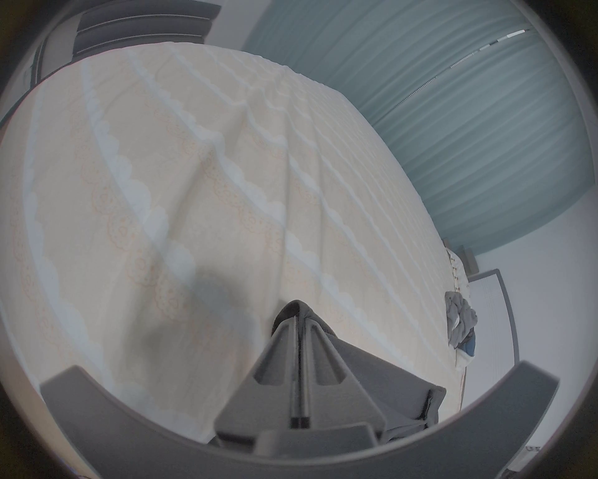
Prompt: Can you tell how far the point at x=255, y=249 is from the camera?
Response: 0.114 m.

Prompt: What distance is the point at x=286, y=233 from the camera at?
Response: 0.137 m.

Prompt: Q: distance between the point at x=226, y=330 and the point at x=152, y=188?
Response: 0.102 m.

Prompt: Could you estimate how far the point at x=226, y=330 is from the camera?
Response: 0.085 m.

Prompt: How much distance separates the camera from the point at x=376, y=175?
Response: 0.378 m.

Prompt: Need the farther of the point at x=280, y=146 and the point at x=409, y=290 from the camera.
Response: The point at x=409, y=290.

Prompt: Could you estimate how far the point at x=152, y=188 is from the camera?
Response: 0.081 m.

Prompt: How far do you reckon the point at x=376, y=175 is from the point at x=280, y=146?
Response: 0.312 m.

